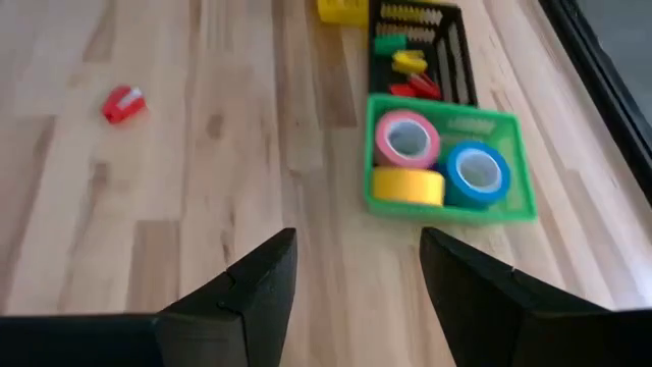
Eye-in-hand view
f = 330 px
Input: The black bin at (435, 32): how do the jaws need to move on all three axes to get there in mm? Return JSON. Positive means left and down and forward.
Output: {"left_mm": -119, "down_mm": -90, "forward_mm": 357}
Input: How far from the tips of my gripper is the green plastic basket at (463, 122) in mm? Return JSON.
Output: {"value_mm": 265}
